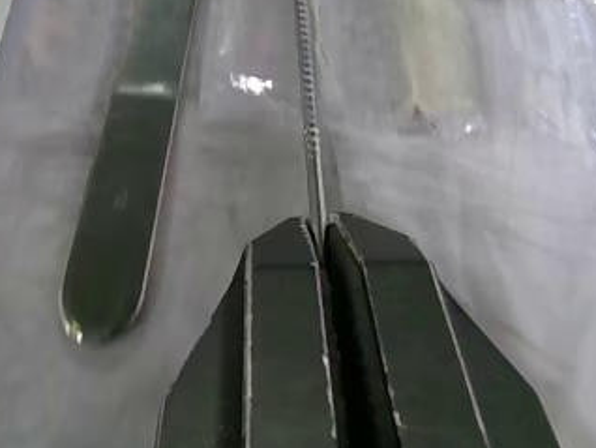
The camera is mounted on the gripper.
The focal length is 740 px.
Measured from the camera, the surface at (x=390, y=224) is eleven centimetres away.
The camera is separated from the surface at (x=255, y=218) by eleven centimetres.
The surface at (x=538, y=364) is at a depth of ten centimetres.
